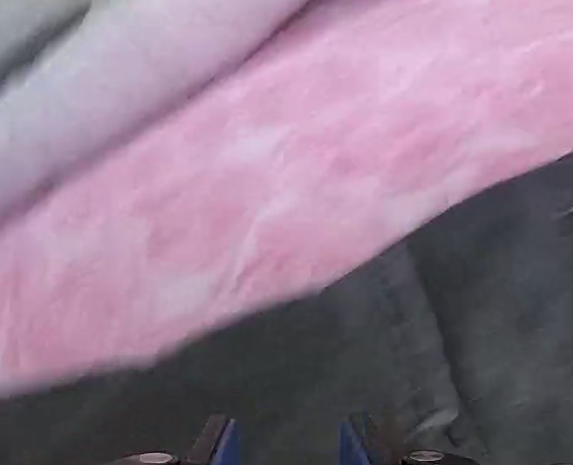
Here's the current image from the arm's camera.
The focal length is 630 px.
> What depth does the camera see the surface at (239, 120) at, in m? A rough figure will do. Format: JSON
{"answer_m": 0.49}
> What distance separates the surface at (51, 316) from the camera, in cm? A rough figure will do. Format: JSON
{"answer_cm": 39}
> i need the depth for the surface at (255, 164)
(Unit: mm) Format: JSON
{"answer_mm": 418}
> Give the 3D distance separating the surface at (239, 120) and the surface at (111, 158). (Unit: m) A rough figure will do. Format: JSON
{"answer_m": 0.13}
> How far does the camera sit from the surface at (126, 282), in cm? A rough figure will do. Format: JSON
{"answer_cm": 38}
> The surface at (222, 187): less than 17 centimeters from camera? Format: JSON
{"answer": false}
